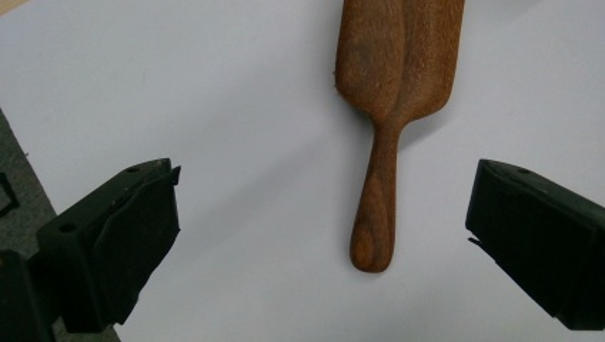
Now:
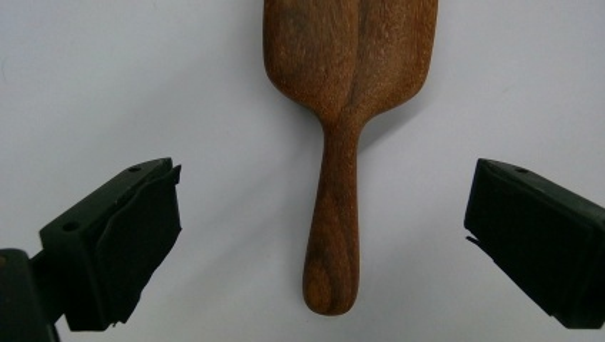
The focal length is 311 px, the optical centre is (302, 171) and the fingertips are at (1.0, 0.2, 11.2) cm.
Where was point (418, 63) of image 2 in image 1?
[444, 86]
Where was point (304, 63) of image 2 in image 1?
[365, 80]
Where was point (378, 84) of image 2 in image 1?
[416, 98]
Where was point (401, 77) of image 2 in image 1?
[432, 94]
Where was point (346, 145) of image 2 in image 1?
[390, 140]
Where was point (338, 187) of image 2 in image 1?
[383, 169]
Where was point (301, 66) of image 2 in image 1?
[362, 82]
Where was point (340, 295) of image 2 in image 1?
[380, 253]
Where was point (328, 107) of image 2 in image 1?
[379, 111]
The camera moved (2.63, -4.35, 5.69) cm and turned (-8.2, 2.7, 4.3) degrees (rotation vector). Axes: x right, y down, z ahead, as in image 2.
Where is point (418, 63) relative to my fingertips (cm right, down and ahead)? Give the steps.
Match in image 1: (444, 86)
Lens distortion: small
With the camera's turn undone = (444, 86) rotated by (8.2, -2.7, -4.3) degrees = (425, 28)
Disparity in y = 28 - 63 = -35 px
Pixels from centre = 28 - 171 = -143 px
Depth = (focal length × move down - pixels from centre × move ahead) / disparity = (311 × (-4.35) - (-143) × 5.69) / (-35) = (-1352.85 - (-813.67)) / (-35) = -539.18 / (-35) = 15.4 cm
Right of the camera = (x - centre x) × depth / focal length = (418 - 302) × 15.4 / 311 = 5.7 cm
Down from the camera = (y - centre y) × depth / focal length = (63 - 171) × 15.4 / 311 = -5.3 cm
From the fingertips = (right, down, depth) - fingertips = (5.7, -5.3, 15.4) - (1.0, 0.2, 11.2) = (4.7, -5.5, 4.2) cm
If I closed now, would that point be between the fingertips? no
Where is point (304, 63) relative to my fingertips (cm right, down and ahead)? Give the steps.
Match in image 1: (365, 80)
Lens distortion: small
With the camera's turn undone = (365, 80) rotated by (8.2, -2.7, -4.3) degrees = (344, 26)
Disparity in x = 344 - 304 = 40 px
Pixels from centre = 344 - 302 = 42 px
Depth = (focal length × move right - pixels from centre × move ahead) / disparity = (311 × 2.63 - 42 × 5.69) / 40 = (817.93 - 238.98) / 40 = 578.95 / 40 = 14.5 cm
Right of the camera = (x - centre x) × depth / focal length = (304 - 302) × 14.5 / 311 = 0.1 cm
Down from the camera = (y - centre y) × depth / focal length = (63 - 171) × 14.5 / 311 = -5.0 cm
From the fingertips = (right, down, depth) - fingertips = (0.1, -5.0, 14.5) - (1.0, 0.2, 11.2) = (-0.9, -5.2, 3.3) cm
If I closed now, would that point be between the fingertips? no
